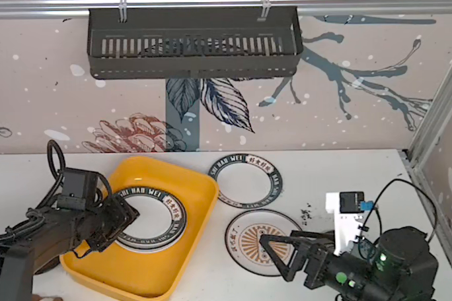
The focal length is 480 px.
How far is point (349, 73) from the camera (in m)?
1.095
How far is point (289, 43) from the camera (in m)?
0.938
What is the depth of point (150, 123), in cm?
120.3
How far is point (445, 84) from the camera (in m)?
1.095
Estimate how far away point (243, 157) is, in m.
1.204
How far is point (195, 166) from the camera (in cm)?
119.9
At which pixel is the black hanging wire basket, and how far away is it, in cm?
(263, 41), 95.4 cm
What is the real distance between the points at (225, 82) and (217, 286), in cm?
46.9
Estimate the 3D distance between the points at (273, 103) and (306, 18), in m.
0.220
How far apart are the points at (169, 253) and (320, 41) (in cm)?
56.1
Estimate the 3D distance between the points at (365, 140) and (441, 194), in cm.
22.0
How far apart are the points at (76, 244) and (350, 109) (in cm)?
77.2
